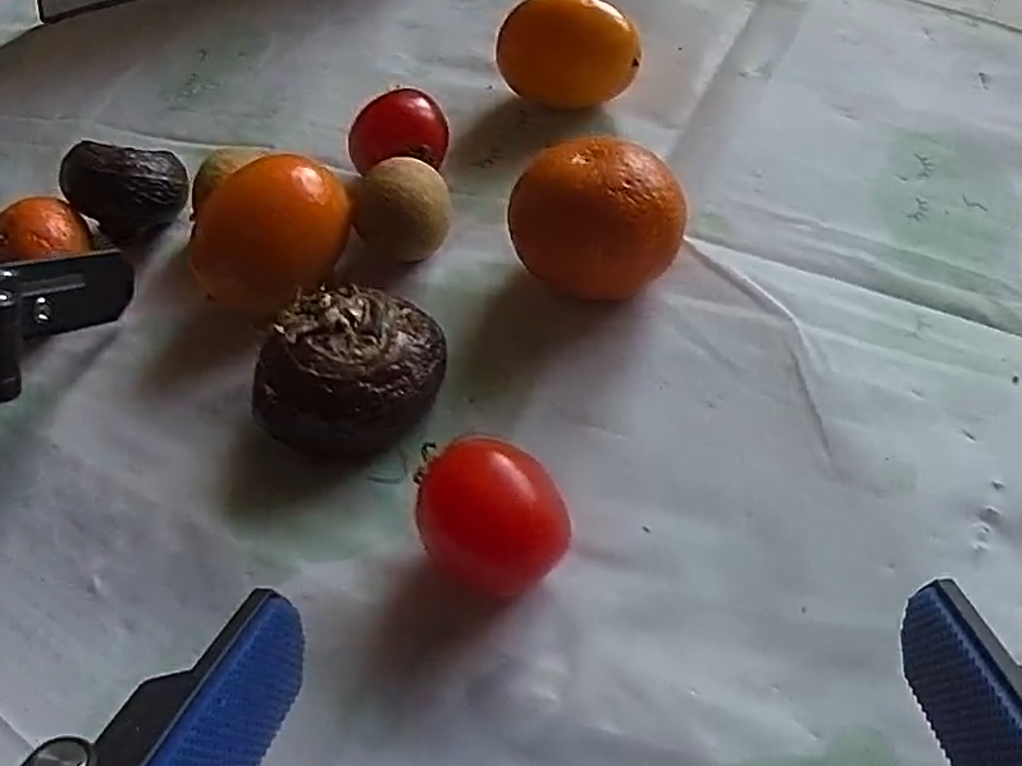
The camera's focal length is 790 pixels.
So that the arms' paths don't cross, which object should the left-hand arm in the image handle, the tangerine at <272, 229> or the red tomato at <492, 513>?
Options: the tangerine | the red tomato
the tangerine
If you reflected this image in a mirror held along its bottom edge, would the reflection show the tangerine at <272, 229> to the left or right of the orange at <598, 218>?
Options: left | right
left
